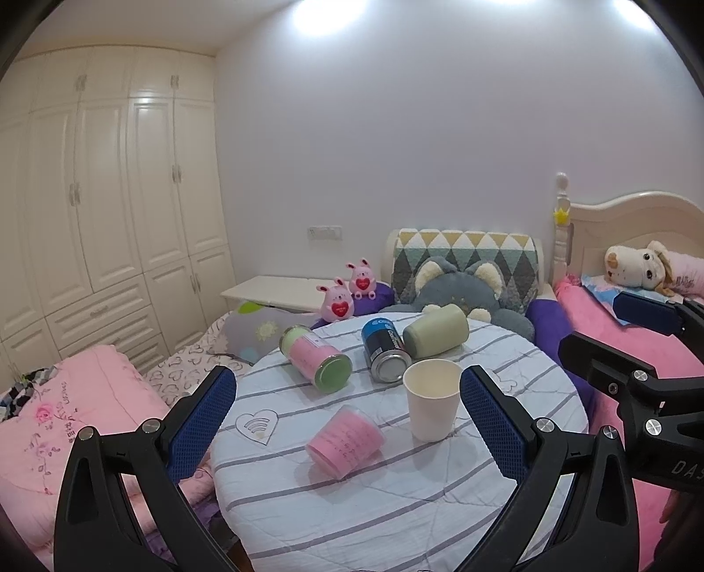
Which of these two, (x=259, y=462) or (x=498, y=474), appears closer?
(x=498, y=474)

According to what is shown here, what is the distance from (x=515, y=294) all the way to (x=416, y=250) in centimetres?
48.6

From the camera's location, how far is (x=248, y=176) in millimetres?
1723

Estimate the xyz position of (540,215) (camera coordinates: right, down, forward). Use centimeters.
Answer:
(90.8, -34.4, 99.3)

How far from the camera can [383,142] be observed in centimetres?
123.5

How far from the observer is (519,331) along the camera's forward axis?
0.784 metres

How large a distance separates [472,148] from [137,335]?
7.313 ft

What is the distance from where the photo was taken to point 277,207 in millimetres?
1698

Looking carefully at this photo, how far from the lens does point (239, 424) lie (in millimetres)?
329

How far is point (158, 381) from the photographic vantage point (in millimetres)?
1060

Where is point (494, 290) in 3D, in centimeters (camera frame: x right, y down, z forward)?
(57.7, 0.5, 93.6)

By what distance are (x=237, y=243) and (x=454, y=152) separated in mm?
1667

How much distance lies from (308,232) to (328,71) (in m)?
1.028

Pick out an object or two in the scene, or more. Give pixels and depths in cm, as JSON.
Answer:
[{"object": "pale green cup", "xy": [436, 335], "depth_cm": 43.7}, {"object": "pink cup", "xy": [345, 442], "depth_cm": 24.5}, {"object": "white paper cup", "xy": [430, 398], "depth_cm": 24.9}, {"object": "round striped table", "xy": [395, 497], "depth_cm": 21.5}, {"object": "blue can", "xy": [383, 354], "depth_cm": 38.8}, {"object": "pink-and-green can", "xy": [317, 362], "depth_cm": 37.9}]

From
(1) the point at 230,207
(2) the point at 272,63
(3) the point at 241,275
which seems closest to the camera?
(2) the point at 272,63

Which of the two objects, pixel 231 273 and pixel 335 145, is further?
pixel 231 273

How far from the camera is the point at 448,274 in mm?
1021

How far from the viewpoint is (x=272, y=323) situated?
1263mm
